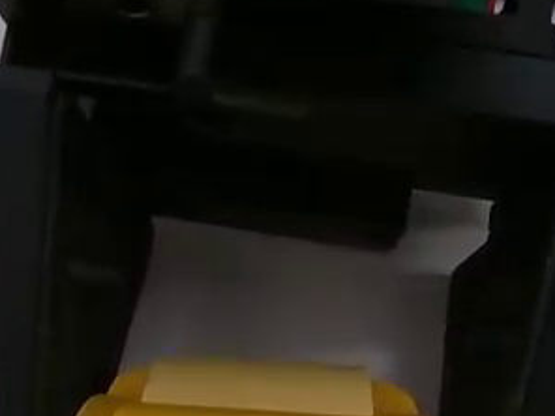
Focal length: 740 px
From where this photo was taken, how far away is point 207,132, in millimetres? 104 millimetres.
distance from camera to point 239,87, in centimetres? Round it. 9 centimetres.
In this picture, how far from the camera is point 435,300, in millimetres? 150 millimetres.
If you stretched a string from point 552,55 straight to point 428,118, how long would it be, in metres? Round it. 0.02 metres.
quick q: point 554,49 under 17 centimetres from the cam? Yes.
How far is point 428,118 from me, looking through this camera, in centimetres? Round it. 9 centimetres.
